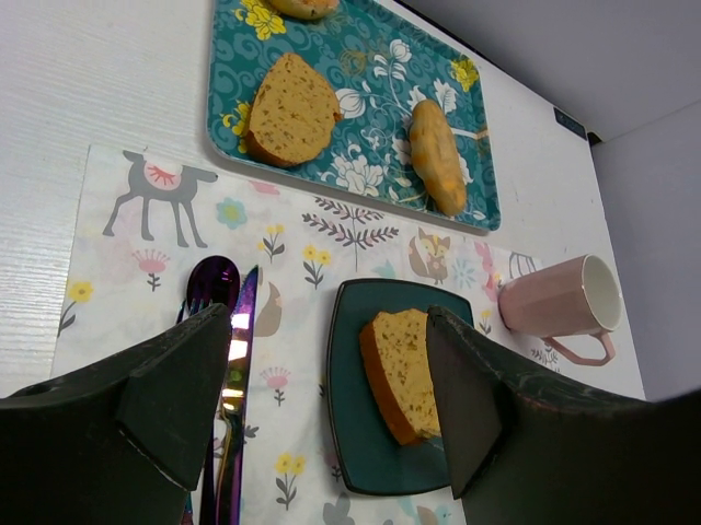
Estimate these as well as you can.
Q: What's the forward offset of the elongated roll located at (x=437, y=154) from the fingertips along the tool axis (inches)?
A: ~12.0 in
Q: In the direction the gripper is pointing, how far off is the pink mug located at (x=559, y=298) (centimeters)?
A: ~17.9 cm
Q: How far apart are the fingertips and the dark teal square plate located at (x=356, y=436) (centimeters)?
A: ~22.9 cm
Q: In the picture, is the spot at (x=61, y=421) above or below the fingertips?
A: below
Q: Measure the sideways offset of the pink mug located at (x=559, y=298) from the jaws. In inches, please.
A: right: 9.1 in
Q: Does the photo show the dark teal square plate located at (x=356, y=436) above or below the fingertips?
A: below
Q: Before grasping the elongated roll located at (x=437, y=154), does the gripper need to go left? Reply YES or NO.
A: NO
